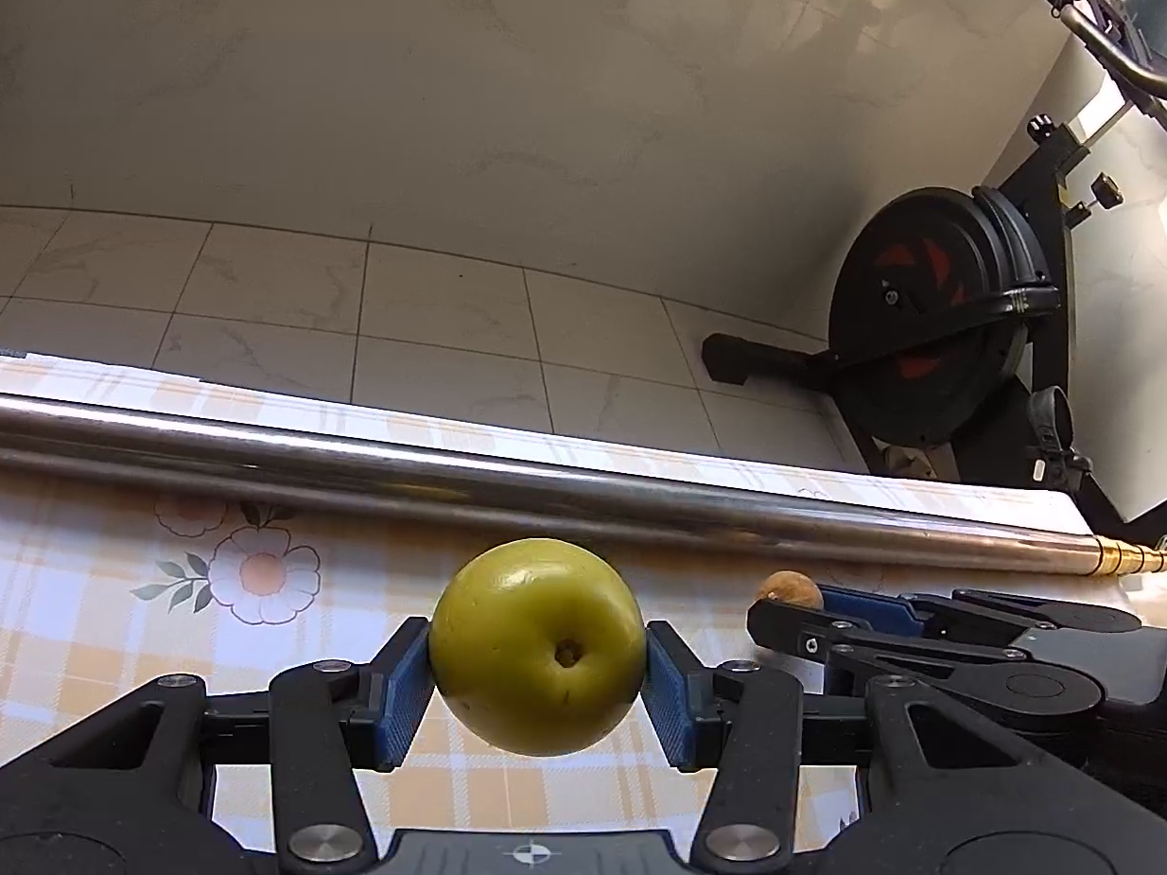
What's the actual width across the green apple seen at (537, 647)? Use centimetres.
4.2
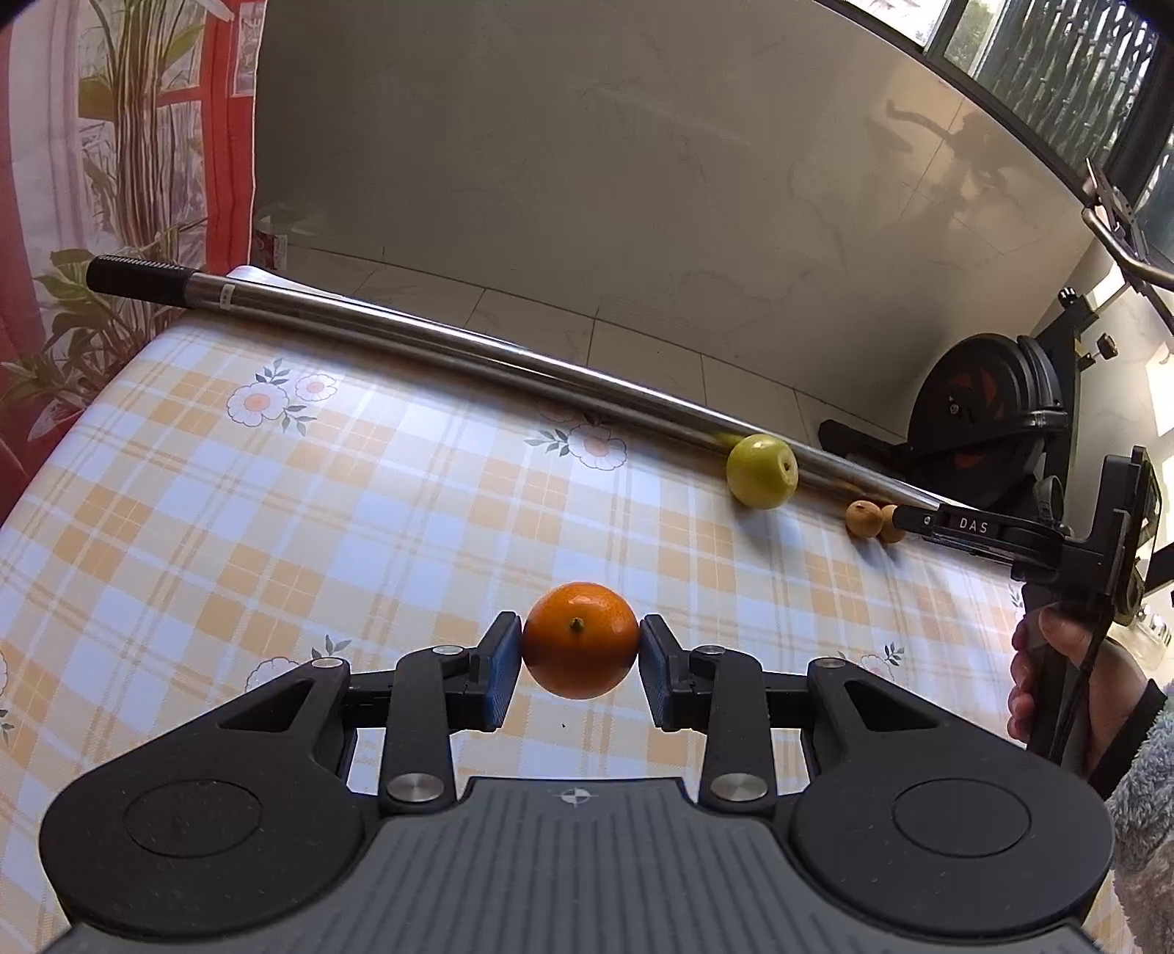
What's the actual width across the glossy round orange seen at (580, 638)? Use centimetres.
2.8
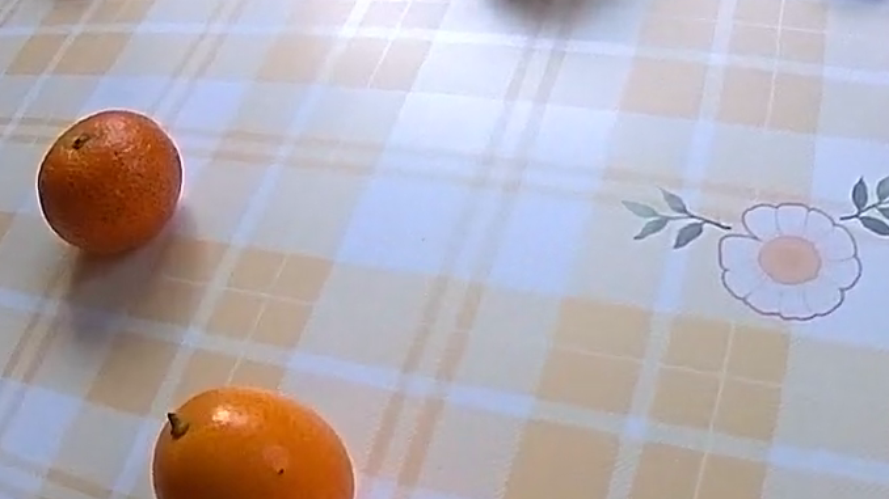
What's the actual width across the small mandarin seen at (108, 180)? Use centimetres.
3.7
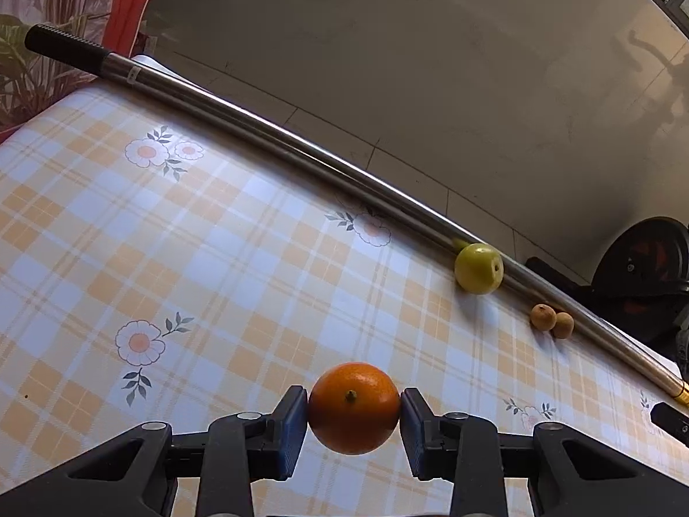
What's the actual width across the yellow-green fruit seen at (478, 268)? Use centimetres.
4.8
